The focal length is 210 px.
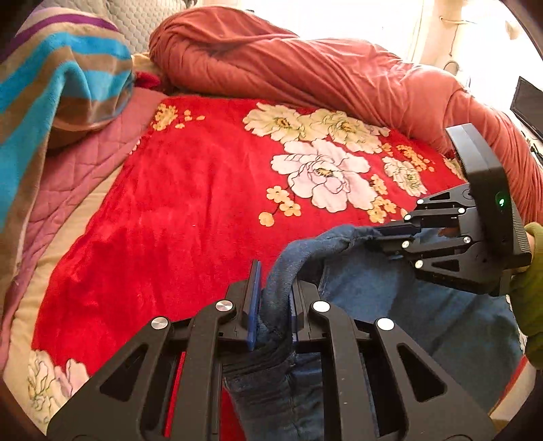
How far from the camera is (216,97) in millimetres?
459

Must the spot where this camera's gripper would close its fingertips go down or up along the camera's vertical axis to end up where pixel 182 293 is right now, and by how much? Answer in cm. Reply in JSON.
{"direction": "down", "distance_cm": 2.9}

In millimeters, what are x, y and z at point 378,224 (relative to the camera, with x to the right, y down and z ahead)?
(135, 8, 240)

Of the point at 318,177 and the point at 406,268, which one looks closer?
the point at 406,268

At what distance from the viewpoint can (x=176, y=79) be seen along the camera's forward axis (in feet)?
1.376

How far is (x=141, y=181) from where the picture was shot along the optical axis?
234mm

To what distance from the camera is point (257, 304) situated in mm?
84

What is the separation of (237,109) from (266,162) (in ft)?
0.608

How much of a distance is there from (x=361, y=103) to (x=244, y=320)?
53.2 cm

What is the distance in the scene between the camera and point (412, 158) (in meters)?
0.392

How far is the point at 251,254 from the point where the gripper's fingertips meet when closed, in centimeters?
6.4

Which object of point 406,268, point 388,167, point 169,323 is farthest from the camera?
point 388,167

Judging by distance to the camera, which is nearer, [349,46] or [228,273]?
[228,273]

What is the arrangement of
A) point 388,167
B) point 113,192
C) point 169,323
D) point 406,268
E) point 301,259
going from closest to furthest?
point 169,323 → point 301,259 → point 406,268 → point 113,192 → point 388,167

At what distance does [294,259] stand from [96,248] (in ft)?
0.613

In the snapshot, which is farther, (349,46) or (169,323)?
(349,46)

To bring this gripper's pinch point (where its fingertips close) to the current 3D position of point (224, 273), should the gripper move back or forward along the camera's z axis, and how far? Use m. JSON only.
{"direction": "forward", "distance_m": 0.044}

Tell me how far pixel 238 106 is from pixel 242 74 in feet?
0.426

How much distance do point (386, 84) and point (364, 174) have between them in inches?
13.44

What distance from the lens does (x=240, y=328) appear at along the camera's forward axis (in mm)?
68

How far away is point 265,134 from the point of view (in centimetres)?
33.8

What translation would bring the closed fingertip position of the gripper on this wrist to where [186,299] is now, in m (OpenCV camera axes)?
(-0.069, 0.032, 0.022)

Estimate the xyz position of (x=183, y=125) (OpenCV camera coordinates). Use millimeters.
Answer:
(-160, -168, 333)

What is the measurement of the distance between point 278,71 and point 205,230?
1.442ft

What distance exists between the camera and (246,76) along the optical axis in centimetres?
43.2

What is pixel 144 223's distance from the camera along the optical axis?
0.186 meters

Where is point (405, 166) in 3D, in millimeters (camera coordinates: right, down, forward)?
(277, -106, 360)
